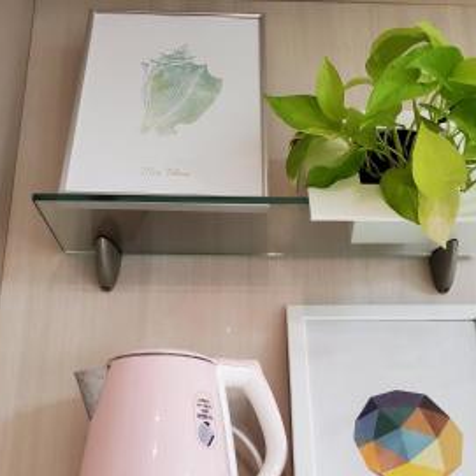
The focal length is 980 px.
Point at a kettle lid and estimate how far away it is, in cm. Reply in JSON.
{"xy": [162, 353], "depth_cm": 99.0}
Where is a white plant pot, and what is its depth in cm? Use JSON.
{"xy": [401, 230], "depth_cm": 113.7}
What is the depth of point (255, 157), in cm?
118.1
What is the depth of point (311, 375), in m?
1.147
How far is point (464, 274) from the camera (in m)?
1.244
